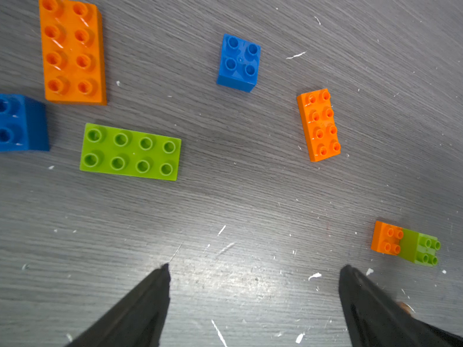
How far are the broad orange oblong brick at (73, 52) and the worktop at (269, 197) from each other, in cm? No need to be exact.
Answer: Around 18 centimeters, point to point.
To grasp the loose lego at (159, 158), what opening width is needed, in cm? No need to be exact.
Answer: My estimate is 3 centimeters.
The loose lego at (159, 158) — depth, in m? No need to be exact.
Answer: The camera is 0.15 meters from the loose lego at (159, 158).
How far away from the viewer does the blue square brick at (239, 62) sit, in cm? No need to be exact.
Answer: It's 16 centimeters away.
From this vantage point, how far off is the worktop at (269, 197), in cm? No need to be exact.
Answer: The depth is 19 centimeters.
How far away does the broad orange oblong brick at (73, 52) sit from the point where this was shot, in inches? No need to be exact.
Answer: It's roughly 5 inches from the lens.
